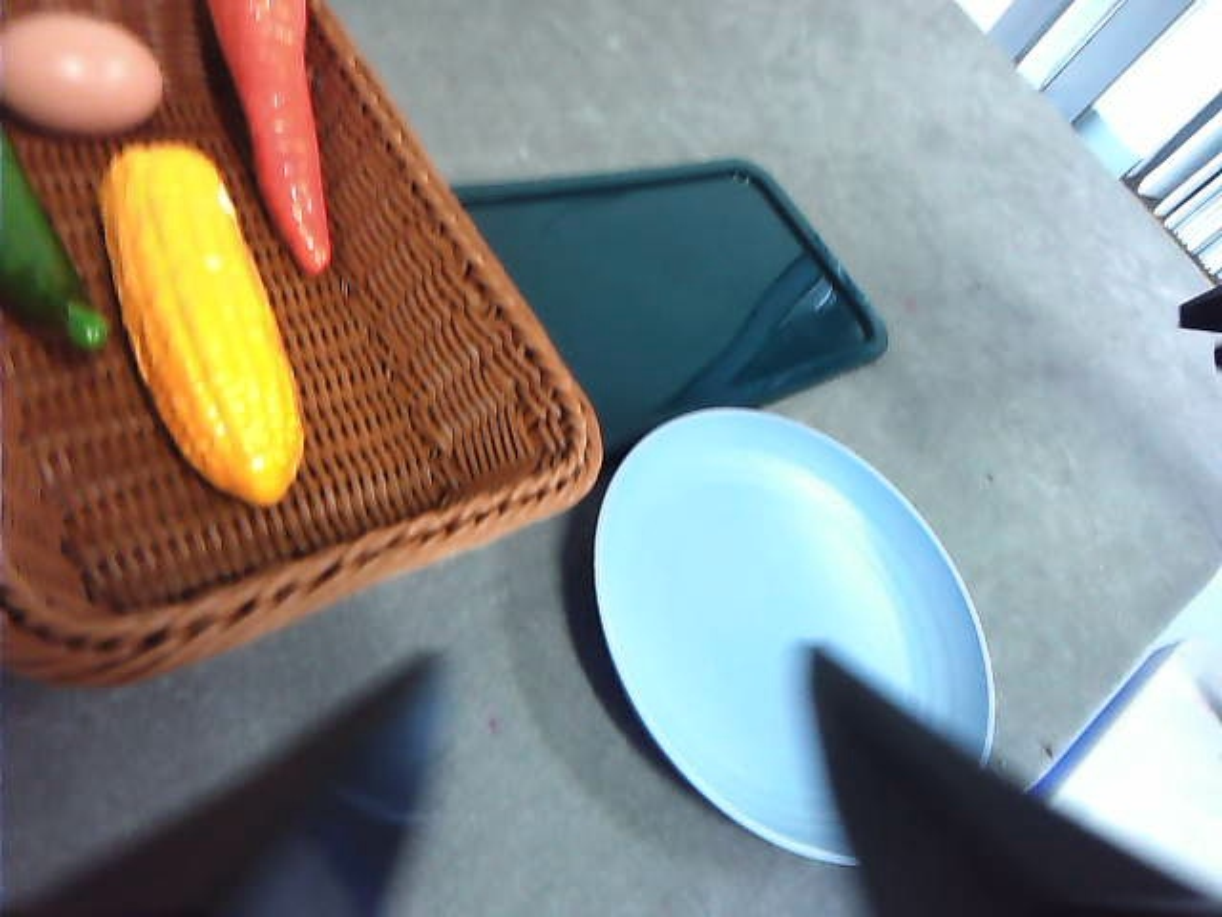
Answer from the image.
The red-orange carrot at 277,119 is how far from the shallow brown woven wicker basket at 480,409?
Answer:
Roughly 14.4cm.
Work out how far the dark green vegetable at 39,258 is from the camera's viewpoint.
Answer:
Roughly 28.8cm.
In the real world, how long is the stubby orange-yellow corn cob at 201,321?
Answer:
Roughly 13.5cm.
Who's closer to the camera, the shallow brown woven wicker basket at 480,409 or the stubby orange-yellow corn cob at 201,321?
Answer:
The stubby orange-yellow corn cob.
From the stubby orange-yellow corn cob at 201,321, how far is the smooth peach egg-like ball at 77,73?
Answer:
Roughly 13.0cm.
